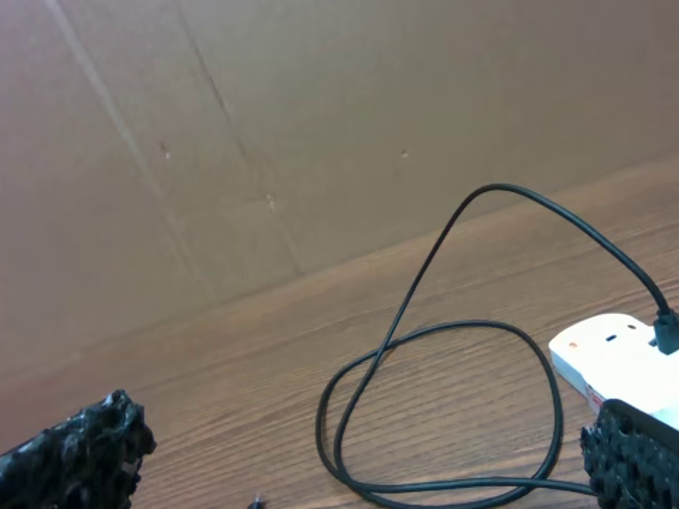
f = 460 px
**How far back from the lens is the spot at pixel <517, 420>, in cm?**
30.6 cm.

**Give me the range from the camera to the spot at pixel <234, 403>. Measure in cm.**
45.7 cm.

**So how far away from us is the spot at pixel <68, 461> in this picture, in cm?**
7.4 cm.

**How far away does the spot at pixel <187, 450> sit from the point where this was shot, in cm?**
42.2 cm.

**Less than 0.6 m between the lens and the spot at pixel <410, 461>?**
Yes.

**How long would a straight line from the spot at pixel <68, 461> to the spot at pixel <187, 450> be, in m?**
0.388 m.

